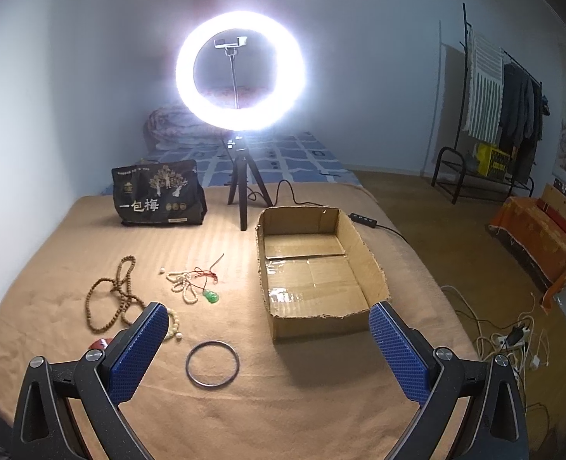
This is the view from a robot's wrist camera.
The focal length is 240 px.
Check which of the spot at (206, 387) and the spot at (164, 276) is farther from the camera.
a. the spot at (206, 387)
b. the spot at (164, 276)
b.

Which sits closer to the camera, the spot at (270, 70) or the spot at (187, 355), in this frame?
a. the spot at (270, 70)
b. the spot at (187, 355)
b.

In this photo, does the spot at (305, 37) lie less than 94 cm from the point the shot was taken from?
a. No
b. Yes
a.

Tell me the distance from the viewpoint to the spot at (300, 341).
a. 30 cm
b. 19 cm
a.

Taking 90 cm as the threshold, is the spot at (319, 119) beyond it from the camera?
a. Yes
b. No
a.

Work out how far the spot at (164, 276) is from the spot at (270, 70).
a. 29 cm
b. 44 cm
b.

